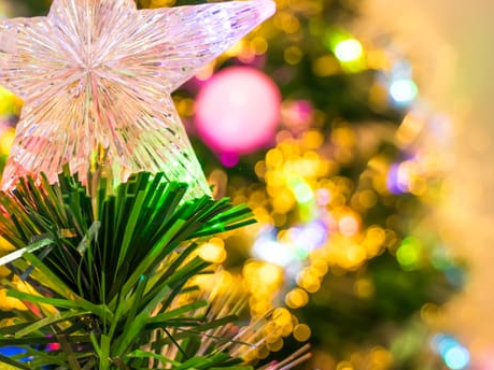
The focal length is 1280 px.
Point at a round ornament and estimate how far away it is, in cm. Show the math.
Location: (238, 110)
Edge pixels: (209, 145), (267, 75)
Apparent span = sqrt((267 - 209)**2 + (145 - 75)**2) = 91 px
Real span ~ 7.6 cm
Distance = focal length * real span / apparent span = 1280 * 7.6 / 91 = 106.9 cm
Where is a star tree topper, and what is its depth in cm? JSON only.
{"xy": [100, 66], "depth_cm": 57.3}
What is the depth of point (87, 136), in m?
0.571
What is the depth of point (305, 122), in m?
1.191
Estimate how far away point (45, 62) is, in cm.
58.1
